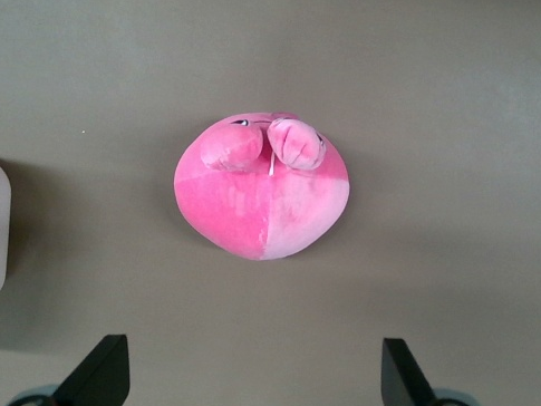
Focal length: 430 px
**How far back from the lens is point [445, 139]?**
20.9 in.

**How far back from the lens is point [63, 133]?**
21.4 in.

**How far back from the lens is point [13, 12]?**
20.4 in.

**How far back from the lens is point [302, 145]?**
14.7 in.

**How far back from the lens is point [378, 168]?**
21.3 in.

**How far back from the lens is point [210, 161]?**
15.1 in.

